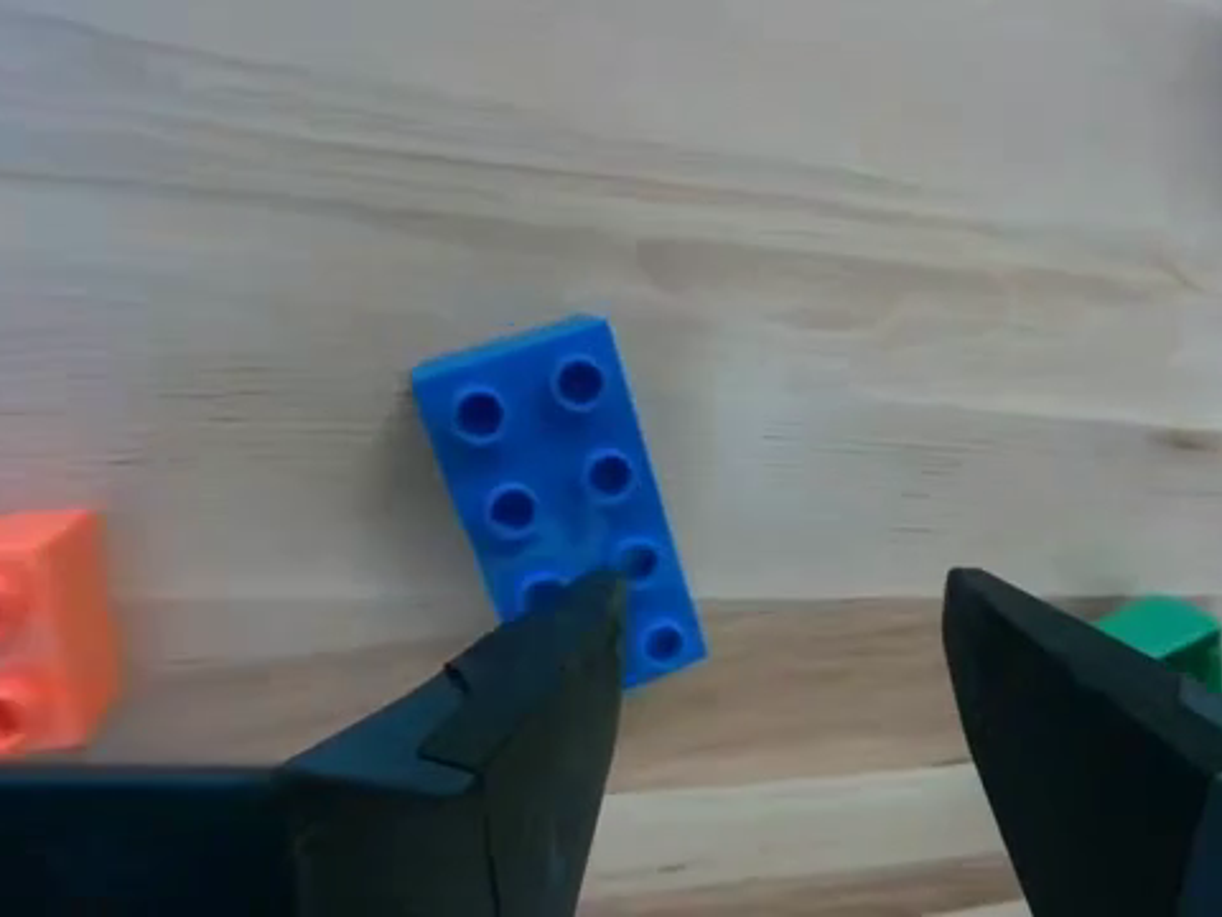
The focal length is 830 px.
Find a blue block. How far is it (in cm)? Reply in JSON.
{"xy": [523, 398], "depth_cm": 13.1}
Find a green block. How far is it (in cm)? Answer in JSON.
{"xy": [1162, 625], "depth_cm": 19.6}
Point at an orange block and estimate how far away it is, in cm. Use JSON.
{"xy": [14, 673], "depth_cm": 11.5}
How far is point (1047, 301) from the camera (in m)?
0.18
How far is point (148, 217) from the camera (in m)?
0.13
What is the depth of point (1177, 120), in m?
0.18
